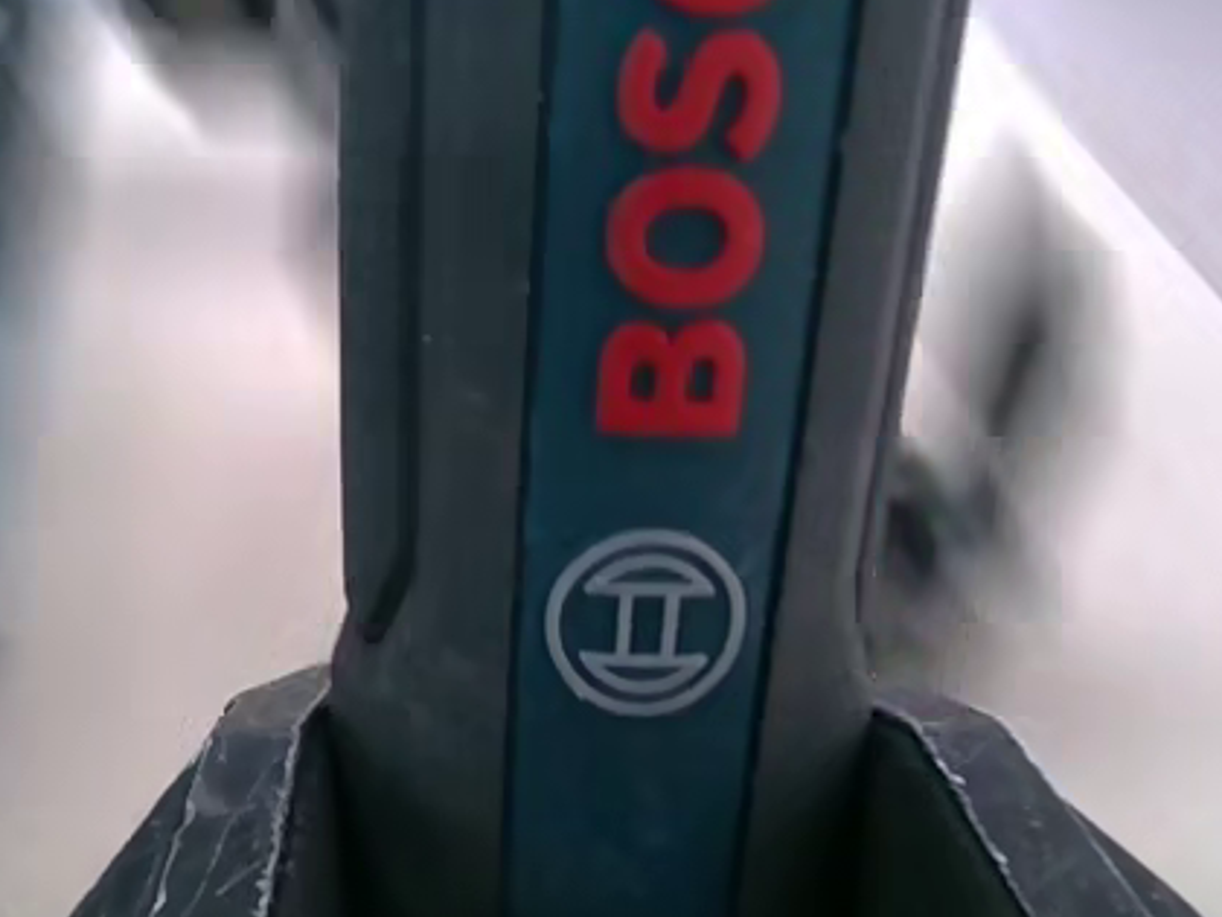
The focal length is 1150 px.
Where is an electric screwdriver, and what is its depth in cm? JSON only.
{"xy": [650, 103], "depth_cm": 5.7}
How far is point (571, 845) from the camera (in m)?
0.070
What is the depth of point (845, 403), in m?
0.063
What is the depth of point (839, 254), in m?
0.060
